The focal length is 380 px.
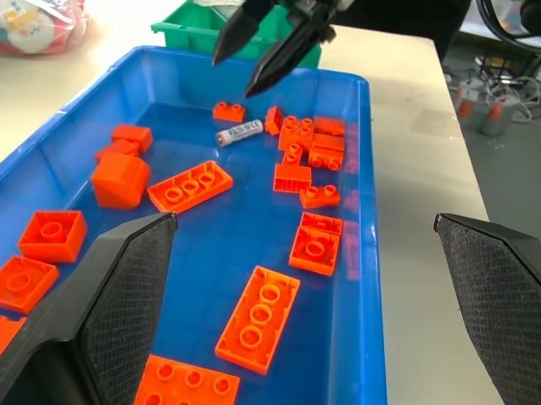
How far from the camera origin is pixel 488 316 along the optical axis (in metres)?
0.079

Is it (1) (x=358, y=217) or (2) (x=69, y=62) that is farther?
(2) (x=69, y=62)

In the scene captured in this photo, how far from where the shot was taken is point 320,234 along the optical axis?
25.8cm

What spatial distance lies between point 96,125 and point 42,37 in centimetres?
22.6

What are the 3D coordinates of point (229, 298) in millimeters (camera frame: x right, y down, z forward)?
(-25, 58, 228)

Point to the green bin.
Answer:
(192, 27)

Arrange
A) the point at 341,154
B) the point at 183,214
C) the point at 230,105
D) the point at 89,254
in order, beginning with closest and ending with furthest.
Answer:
the point at 89,254, the point at 183,214, the point at 341,154, the point at 230,105

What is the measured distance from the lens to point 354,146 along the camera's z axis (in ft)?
0.938

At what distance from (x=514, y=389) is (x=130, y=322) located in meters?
0.073

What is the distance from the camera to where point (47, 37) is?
1.428 feet

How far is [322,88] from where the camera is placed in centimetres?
35.9

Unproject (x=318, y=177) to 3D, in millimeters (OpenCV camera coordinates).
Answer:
(40, -21, 318)

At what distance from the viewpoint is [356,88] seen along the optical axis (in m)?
0.345

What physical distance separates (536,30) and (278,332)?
32.0 cm

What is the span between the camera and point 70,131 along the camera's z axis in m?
0.269

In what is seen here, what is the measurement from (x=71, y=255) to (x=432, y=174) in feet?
1.005

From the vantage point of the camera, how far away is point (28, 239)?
0.741 ft

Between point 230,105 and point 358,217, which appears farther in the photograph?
point 230,105
